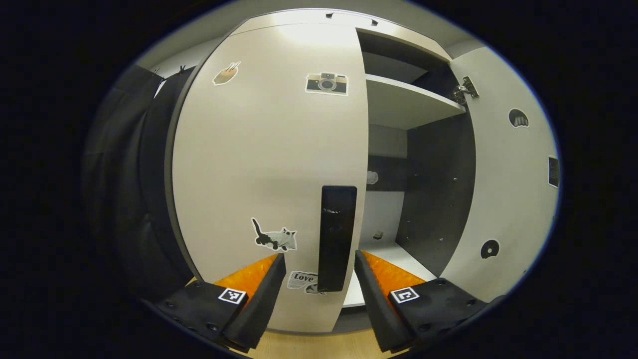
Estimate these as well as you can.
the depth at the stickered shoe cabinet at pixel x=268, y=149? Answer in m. About 0.153 meters.
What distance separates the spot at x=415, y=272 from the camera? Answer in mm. About 281 millimeters.
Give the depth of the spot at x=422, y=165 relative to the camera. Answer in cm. About 36.4 centimeters.
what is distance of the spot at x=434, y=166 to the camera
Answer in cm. About 31.5 centimeters.
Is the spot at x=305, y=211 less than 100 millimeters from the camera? No.
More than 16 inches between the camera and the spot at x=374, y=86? No.
